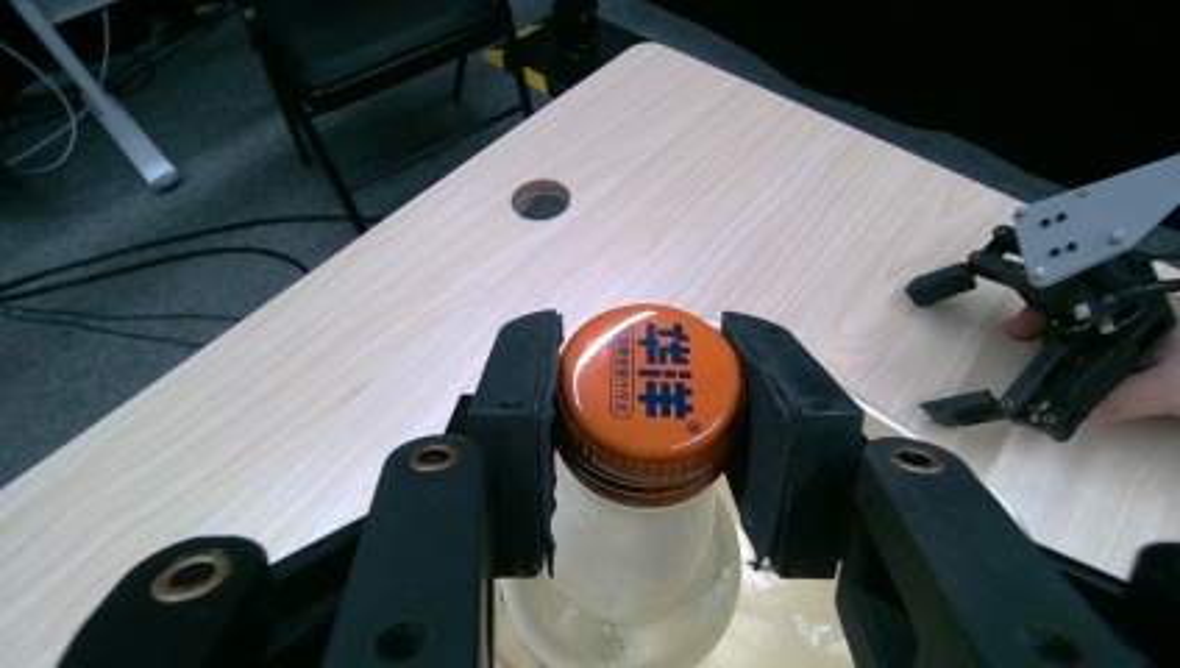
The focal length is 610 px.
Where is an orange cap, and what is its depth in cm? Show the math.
Pixel: (649, 396)
Opposite edges: (651, 304), (651, 505)
Span in the image = 505 - 304 = 201 px
Actual span ~ 3.1 cm
Depth = focal length * actual span / span in the image = 610 * 3.1 / 201 = 9.4 cm
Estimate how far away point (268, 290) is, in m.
1.292
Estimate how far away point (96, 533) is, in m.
0.364
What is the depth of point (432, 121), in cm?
156.7
